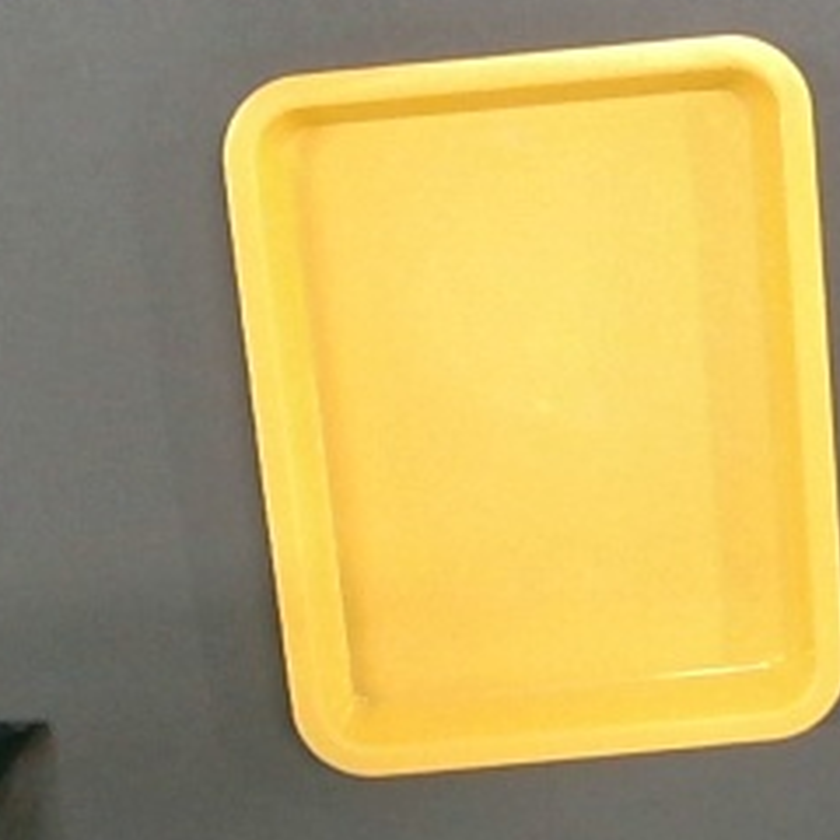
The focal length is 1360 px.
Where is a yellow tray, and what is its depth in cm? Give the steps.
Position in the image: (526, 271)
Edge pixels: (511, 59), (576, 752)
Size in pixels = sqrt((576 - 511)^2 + (752 - 59)^2) = 696 px
Physical size: about 33.3 cm
Depth = focal length * physical size / size in pixels = 1360 * 33.3 / 696 = 65.1 cm
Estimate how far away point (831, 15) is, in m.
0.631
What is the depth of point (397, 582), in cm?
66.8
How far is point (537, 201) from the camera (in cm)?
64.2
